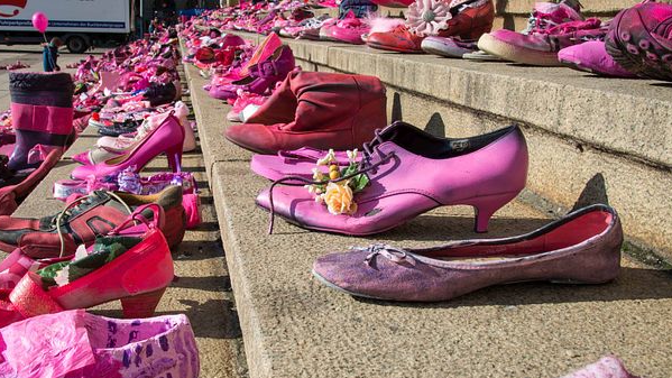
true length of the hand-painted shoe located at column 484, row 260 ... 27.2 centimetres.
true length of the metallic pink pump located at column 413, row 181 ... 28.1 centimetres.
which farther the red leather shoe located at column 82, row 222 vs the hand-painted shoe located at column 484, row 260 ... The red leather shoe.
width (the metallic pink pump located at column 413, row 181) ... 9.7 centimetres.
distance the metallic pink pump located at column 413, row 181 to the red leather shoe located at column 82, row 222 ... 45.7 centimetres.
the metallic pink pump located at column 413, row 181 camera depth ... 112.7 centimetres.
